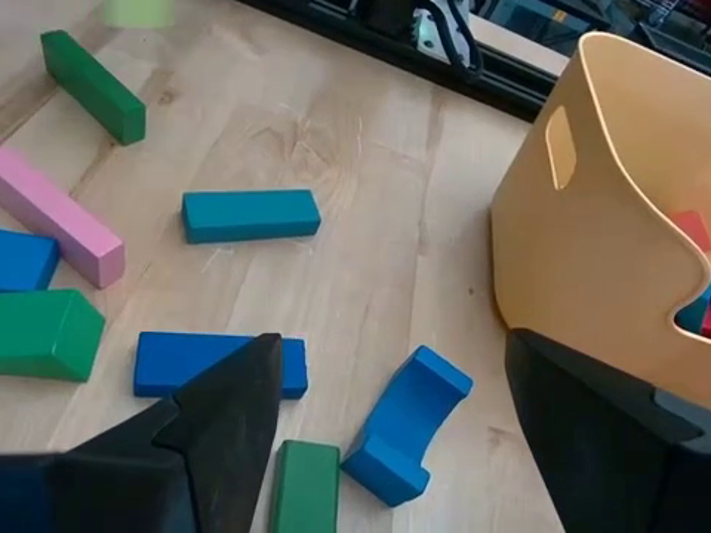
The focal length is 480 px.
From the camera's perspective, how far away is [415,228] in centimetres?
31.1

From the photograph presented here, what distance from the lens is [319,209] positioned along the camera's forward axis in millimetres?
292

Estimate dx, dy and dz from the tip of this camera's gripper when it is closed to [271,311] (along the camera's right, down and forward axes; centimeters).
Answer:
(-5.0, 0.4, 13.0)

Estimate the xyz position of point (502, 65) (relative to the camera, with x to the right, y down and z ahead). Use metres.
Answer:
(0.141, -0.192, 0.461)

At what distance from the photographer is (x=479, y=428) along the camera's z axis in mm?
241

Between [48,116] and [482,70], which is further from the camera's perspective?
[482,70]

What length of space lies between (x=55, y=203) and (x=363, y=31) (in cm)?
30.4

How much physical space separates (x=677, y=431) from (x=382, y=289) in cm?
21.1

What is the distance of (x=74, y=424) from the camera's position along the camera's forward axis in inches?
7.12

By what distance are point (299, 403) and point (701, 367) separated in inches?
7.65

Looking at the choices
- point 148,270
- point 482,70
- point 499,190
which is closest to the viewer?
point 148,270

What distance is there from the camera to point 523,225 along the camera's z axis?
26.8 cm

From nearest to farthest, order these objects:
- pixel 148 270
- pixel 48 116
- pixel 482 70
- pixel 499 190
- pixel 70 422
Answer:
pixel 70 422
pixel 148 270
pixel 48 116
pixel 499 190
pixel 482 70

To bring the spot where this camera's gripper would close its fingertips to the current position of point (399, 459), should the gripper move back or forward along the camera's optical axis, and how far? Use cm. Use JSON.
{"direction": "forward", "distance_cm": 7.8}

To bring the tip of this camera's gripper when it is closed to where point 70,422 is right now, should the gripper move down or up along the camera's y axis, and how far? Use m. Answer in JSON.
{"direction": "down", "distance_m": 0.041}

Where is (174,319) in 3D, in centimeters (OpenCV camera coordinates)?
(-8.4, 2.4, 21.9)

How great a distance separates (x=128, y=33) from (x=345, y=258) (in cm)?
22.5

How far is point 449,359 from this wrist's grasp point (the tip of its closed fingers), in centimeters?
16.0

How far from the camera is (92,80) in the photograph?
0.255 m

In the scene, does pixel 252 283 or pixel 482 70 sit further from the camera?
pixel 482 70

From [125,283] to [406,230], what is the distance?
16.7 centimetres

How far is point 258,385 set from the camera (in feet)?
0.276

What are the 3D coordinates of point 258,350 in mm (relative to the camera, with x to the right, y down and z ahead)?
(-19, 16, 94)

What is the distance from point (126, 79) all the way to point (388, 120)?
0.186m

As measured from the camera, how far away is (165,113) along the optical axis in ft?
0.966

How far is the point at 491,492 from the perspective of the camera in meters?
0.223

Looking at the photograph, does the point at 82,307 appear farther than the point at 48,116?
No
